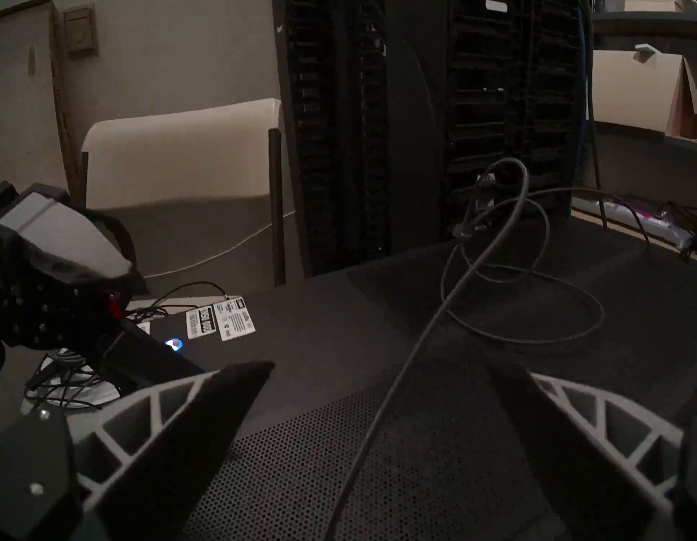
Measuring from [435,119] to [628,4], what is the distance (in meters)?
1.082

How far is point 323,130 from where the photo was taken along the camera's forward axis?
1.039 meters

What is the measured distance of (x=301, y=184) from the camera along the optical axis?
108.1 cm

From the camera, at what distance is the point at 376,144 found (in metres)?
1.114

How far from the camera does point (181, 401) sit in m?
0.082

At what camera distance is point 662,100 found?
2.777 ft

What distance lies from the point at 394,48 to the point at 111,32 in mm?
844

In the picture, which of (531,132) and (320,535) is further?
(531,132)

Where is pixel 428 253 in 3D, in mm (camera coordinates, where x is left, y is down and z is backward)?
(-103, -22, -449)

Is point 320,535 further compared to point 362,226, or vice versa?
point 362,226

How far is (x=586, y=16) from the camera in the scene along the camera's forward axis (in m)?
0.435

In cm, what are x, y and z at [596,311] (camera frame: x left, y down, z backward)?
(-24.1, 3.9, -31.0)

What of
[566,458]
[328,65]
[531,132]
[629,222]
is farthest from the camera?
[629,222]

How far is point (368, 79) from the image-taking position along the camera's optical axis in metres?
1.018

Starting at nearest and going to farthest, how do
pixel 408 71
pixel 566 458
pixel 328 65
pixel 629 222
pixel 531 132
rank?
pixel 566 458, pixel 408 71, pixel 531 132, pixel 328 65, pixel 629 222

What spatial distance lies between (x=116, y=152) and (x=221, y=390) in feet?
2.973

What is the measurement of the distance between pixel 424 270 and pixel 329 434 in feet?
0.792

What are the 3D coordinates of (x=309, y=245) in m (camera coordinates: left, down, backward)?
(0.130, -0.083, -1.173)

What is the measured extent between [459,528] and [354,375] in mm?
129

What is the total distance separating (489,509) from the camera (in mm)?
164

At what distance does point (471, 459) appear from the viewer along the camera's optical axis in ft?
0.630

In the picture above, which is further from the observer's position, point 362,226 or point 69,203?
point 362,226

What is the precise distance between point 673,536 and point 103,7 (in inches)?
49.71
